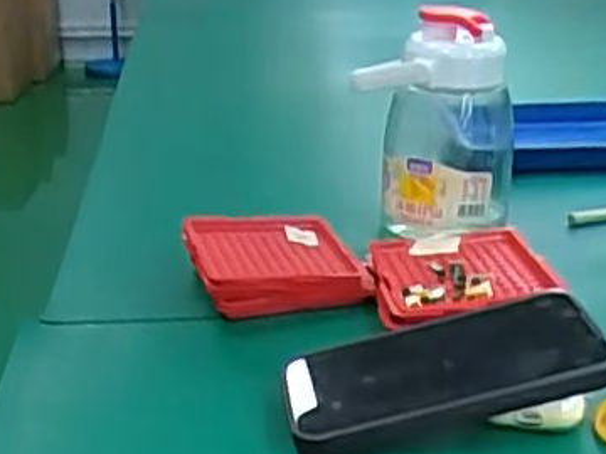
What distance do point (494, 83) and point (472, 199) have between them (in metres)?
0.084

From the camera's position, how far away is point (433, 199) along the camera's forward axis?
686 mm

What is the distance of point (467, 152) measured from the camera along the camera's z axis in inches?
32.09

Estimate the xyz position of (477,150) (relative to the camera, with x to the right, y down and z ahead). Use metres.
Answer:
(0.144, -0.064, 0.821)

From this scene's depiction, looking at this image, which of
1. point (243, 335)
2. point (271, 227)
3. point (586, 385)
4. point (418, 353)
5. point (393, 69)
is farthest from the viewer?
point (393, 69)

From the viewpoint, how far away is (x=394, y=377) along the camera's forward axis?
0.492m

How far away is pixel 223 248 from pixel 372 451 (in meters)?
0.249

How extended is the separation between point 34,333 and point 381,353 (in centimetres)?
20.6

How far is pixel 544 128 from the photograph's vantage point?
99.4cm

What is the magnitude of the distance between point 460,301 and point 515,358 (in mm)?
87

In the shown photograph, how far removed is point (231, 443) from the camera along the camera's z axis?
19.10 inches

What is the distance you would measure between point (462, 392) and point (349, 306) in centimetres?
13.9

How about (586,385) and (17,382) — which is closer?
(586,385)

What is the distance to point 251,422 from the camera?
490mm

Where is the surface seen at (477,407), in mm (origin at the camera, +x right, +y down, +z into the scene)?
(82, 85, 463)

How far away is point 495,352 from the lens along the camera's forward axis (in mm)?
497

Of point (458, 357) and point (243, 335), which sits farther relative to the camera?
point (243, 335)

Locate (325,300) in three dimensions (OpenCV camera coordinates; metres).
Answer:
(0.014, 0.045, 0.600)

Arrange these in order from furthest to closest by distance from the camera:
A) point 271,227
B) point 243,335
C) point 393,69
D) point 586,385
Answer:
point 393,69, point 271,227, point 243,335, point 586,385

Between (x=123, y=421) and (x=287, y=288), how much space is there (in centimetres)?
12.8

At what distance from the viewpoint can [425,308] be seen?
0.573 meters

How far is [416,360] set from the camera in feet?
1.653

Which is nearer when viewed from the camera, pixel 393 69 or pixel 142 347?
pixel 142 347
